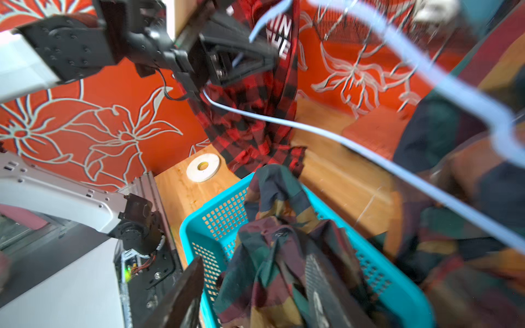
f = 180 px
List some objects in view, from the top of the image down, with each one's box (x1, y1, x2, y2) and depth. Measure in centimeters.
1. plaid cloth: [189, 0, 305, 178], 54.2 cm
2. white tape roll: [186, 154, 220, 182], 66.8 cm
3. plaid cloth: [214, 165, 396, 328], 27.9 cm
4. blue plastic basket: [180, 174, 434, 328], 43.2 cm

